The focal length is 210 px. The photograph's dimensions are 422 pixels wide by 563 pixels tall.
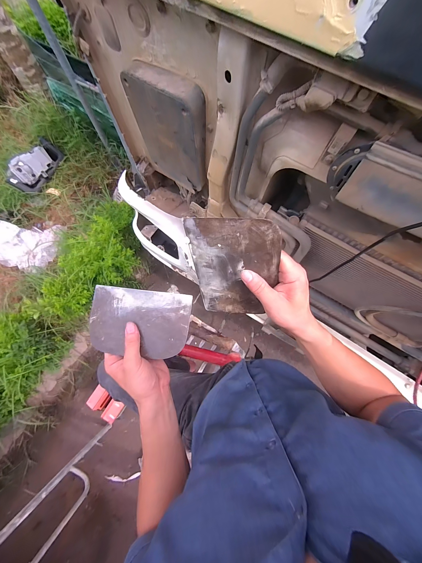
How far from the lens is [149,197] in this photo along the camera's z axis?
113.2cm

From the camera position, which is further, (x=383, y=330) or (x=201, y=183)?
(x=383, y=330)

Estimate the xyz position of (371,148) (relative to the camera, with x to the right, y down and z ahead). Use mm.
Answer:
(259, -214, 342)

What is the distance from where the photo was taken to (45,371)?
5.817 ft

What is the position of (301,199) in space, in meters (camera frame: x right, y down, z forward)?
(0.311, -0.280, 0.726)

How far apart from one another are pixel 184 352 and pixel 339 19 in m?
1.104

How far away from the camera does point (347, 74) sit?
0.278 m

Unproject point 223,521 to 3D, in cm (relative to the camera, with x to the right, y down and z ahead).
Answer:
(1.1, 21.9, 19.3)

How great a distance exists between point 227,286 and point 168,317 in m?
0.106

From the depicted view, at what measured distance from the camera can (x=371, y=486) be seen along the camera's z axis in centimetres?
18.0

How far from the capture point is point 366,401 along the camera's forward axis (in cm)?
33.6

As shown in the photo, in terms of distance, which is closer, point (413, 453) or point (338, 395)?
point (413, 453)

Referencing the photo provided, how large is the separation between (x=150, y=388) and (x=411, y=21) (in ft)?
1.714

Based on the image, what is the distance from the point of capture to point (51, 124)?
6.557 ft

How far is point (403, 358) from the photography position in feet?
3.334

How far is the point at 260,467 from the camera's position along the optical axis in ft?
0.752

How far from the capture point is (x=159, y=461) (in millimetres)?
320

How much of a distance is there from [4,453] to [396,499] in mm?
2570

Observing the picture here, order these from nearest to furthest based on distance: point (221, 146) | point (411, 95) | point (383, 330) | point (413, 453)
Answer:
point (413, 453) → point (411, 95) → point (221, 146) → point (383, 330)

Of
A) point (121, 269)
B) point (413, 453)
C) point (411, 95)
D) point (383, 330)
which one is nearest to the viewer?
point (413, 453)

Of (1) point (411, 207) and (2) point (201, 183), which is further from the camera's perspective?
(2) point (201, 183)

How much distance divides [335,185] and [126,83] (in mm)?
568

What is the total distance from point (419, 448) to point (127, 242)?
2.088m
